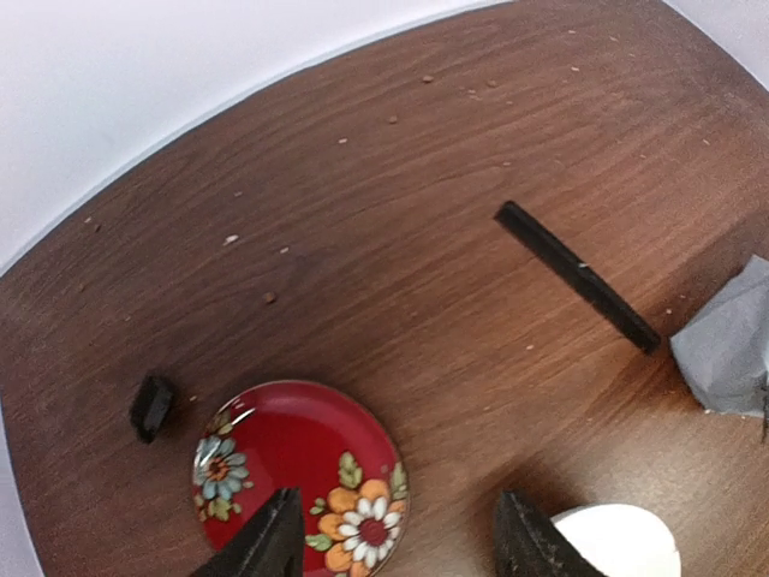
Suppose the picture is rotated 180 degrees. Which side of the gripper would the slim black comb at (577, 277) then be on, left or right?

left

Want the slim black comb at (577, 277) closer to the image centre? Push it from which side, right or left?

right

